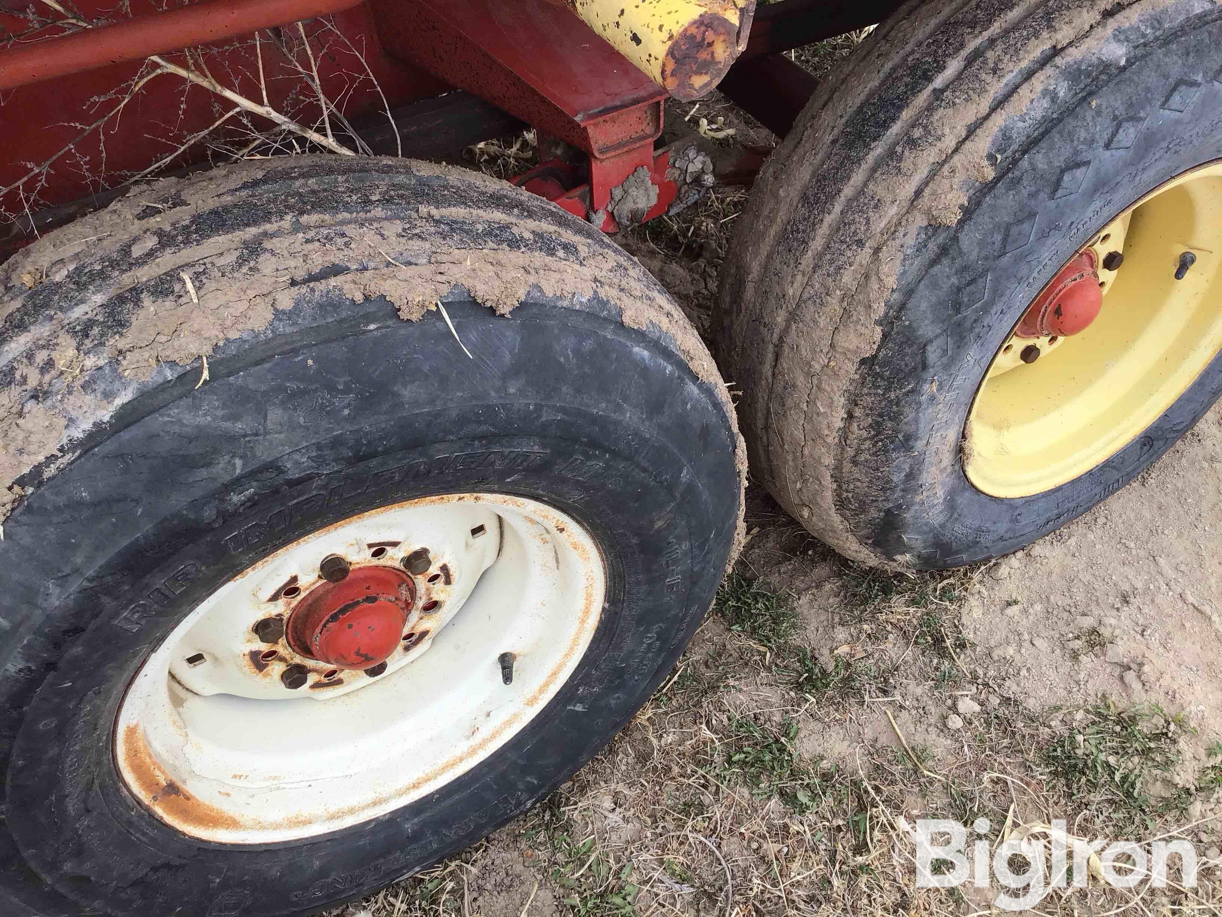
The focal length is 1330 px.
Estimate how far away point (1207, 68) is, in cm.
101.4
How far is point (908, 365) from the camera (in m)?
1.044
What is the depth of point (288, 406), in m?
0.804
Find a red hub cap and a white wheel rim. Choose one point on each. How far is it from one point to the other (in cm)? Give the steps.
Red hub cap: pixel (353, 617), depth ≈ 98.6 cm
White wheel rim: pixel (361, 722), depth ≈ 109.7 cm
Difference across the image ≈ 10.0 cm
Depth difference = 109.7 − 98.6 = 11.1 cm
Straight-line distance = √(difference across the image² + depth difference²) = √(10.0² + 11.1²) = 14.9 cm
